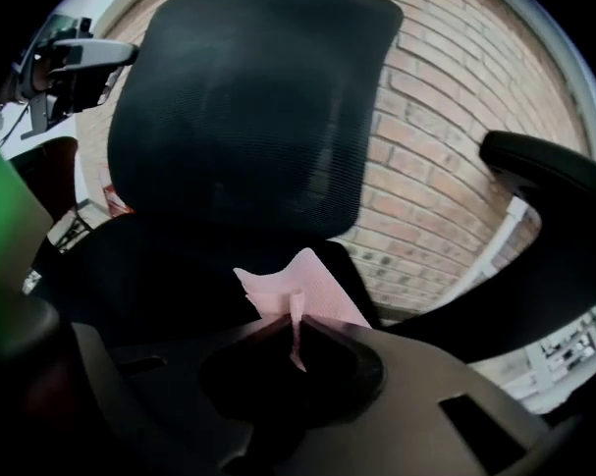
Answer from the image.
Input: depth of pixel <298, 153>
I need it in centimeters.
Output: Depth: 19.2 cm.
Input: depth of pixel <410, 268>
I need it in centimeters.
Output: Depth: 49.4 cm.
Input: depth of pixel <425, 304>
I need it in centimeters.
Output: Depth: 59.3 cm.
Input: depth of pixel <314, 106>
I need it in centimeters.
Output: Depth: 16.7 cm.
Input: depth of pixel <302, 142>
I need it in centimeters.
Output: Depth: 18.6 cm.
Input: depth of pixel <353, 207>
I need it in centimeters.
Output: Depth: 23.6 cm.
